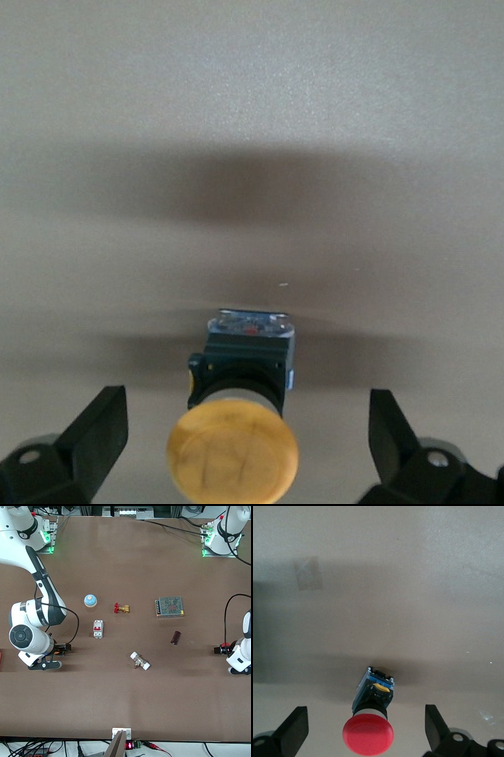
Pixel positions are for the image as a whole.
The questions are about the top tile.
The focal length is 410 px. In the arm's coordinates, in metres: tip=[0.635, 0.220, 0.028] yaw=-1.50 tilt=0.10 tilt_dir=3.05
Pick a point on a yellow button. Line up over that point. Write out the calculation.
Yellow button: at (234, 452)
Where the gripper would land: (252, 399)
Offset right in the image: about -0.002 m
Offset up in the image: about 0.012 m, ignoring height (the point only appears below the landing spot because of the viewpoint)
Image right, in the arm's axes = (cos(yaw), sin(yaw)) = (cos(-1.50), sin(-1.50)) = (0.071, -0.997)
Image up, in the arm's axes = (-sin(yaw), cos(yaw)) = (0.997, 0.071)
Move = offset right * image right + offset up * image up = -0.002 * (0.071, -0.997) + 0.012 * (0.997, 0.071) = (0.012, 0.003) m
Target = tip + move = (0.635, 0.220) + (0.012, 0.003) = (0.647, 0.223) m
Distance to move = sqrt(0.012^2 + 0.003^2) = 0.012 m
Lined up to begin with (within 0.02 m)? 0.012 < 0.02, so yes
